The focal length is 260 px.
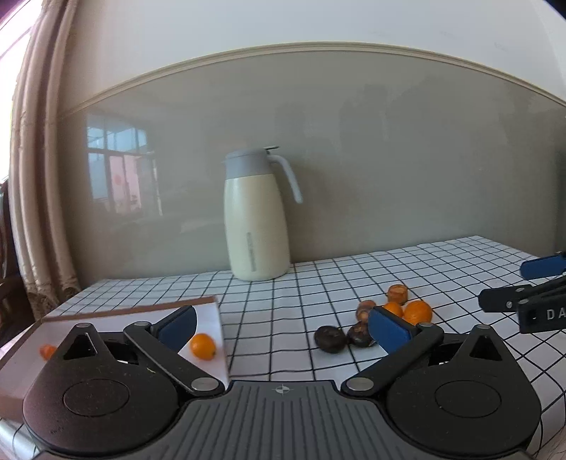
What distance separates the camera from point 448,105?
57.2 centimetres

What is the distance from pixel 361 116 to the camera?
1.920ft

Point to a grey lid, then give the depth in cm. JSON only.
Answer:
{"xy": [247, 166], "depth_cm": 50.7}

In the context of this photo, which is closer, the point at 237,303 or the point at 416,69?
the point at 237,303

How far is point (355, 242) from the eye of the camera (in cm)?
64.8

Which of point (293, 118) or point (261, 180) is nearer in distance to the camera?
point (261, 180)

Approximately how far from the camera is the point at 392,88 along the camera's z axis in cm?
56.7

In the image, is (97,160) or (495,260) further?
(97,160)

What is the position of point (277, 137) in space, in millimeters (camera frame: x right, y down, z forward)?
(-12, -255, 595)

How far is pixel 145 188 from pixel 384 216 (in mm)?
622

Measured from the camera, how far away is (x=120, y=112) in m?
0.569

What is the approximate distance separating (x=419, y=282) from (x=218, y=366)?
36.3cm

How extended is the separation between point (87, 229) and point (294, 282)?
0.626 meters

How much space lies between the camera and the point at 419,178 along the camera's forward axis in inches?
24.30

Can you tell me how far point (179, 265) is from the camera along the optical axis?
654 millimetres

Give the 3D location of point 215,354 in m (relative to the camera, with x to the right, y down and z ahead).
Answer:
(-0.081, 0.134, 0.294)

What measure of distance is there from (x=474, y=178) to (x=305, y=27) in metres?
0.646

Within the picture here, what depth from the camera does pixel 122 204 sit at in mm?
620
